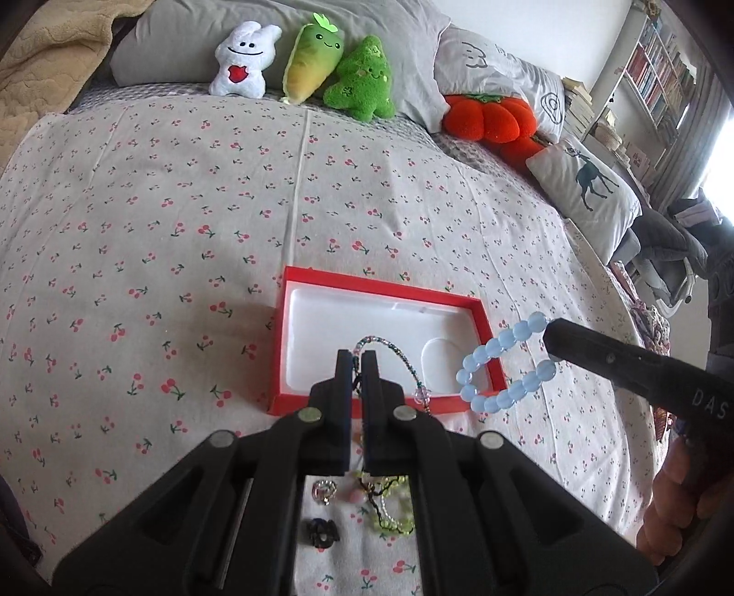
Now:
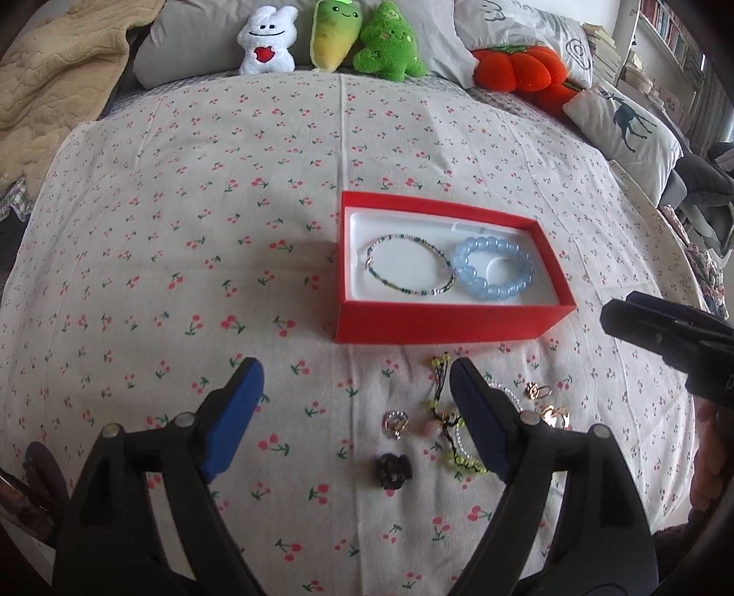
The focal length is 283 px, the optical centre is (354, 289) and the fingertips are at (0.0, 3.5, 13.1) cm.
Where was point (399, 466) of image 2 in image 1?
[327, 529]
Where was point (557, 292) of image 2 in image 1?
[490, 370]
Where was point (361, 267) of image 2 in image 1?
[297, 350]
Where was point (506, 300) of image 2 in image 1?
[437, 385]
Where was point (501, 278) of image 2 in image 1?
[435, 360]
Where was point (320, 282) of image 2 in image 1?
[256, 351]
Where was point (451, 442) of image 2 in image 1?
[376, 508]
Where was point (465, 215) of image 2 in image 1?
[407, 294]
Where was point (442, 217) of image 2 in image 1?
[384, 296]
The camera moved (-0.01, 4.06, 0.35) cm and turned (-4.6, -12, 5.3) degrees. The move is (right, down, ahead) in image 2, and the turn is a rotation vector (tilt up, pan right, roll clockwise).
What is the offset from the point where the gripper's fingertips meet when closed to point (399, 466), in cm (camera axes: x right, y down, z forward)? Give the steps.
In image 1: (327, 529)
Lens distortion: too large to triangulate
Depth by eye ~ 14.1 cm
Right of the camera ~ 2.6 cm
Down from the camera ~ 10.4 cm
From the fingertips = (right, down, depth) - fingertips = (2.6, 10.4, 14.1) - (0.0, 3.5, 13.1) = (2.6, 6.9, 1.0) cm
Would the fingertips close on that exact spot? no
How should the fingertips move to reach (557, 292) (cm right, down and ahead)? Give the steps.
In image 1: (490, 370)
Lens distortion: too large to triangulate
Depth by eye ~ 18.7 cm
Right of the camera ~ 16.4 cm
Down from the camera ~ 0.3 cm
From the fingertips = (right, down, depth) - fingertips = (16.4, 0.3, 18.7) - (0.0, 3.5, 13.1) = (16.4, -3.2, 5.6) cm
Would the fingertips close on that exact spot? no
